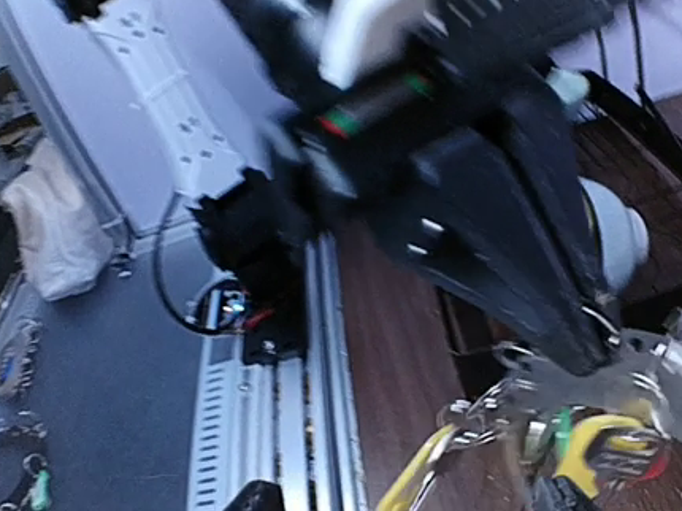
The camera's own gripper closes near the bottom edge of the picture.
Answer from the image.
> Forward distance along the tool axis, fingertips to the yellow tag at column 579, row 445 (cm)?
Roughly 3.8 centimetres.
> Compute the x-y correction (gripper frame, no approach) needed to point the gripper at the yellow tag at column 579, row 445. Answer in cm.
You'd move 4.9 centimetres to the right and 2.6 centimetres down.
